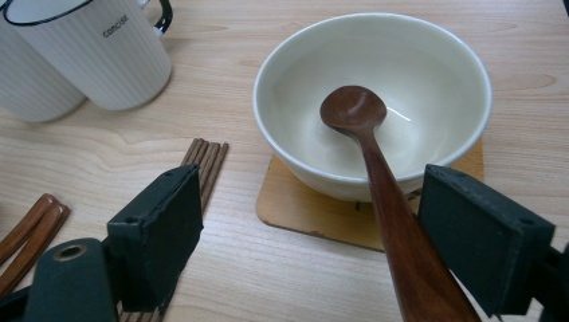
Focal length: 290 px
Could you estimate how far the bowl seen at 443,74 is from the camera in mm? Answer: 171 millimeters
Next, the distance between pixel 491,224 and the bowl seen at 443,74. Measure in mm. Answer: 134 millimeters
Pixel 211,52 nearer to the lens than pixel 142,293? Reply YES or NO. Answer: NO
